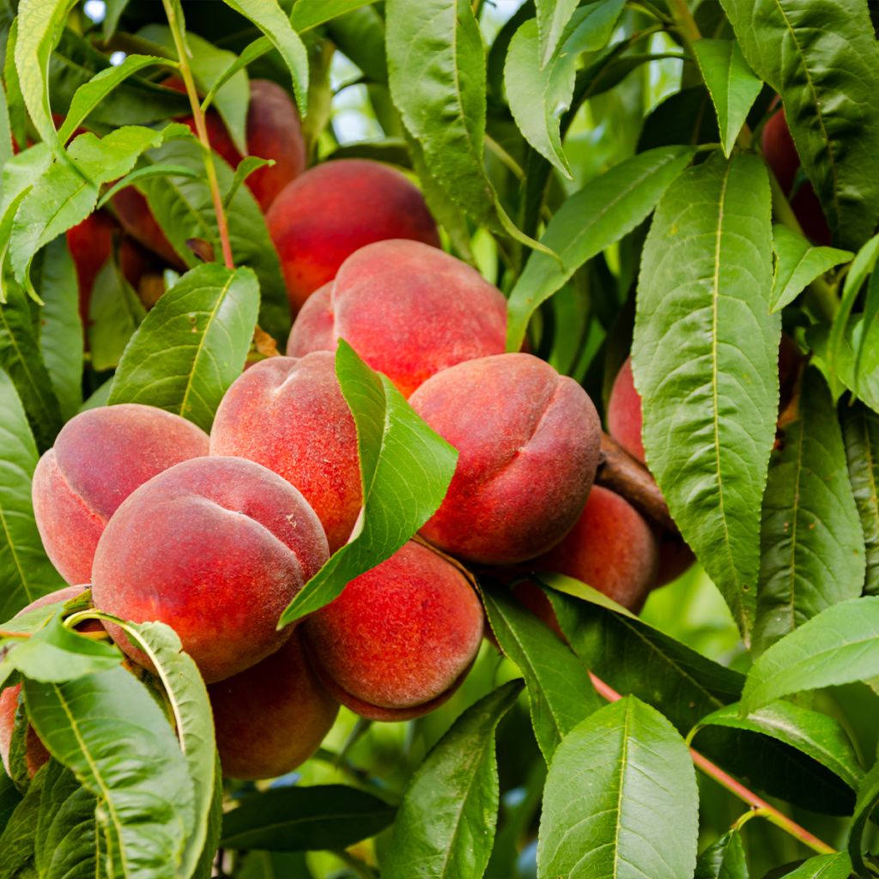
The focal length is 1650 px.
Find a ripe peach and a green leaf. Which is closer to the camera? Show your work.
Ripe peach: at (209, 560), depth ~ 44.9 cm
Green leaf: at (712, 364), depth ~ 52.6 cm
Compare the depths: 44.9 < 52.6
Closer to the camera: ripe peach
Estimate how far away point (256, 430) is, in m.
0.501
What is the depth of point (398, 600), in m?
0.501
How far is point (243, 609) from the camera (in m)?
0.450
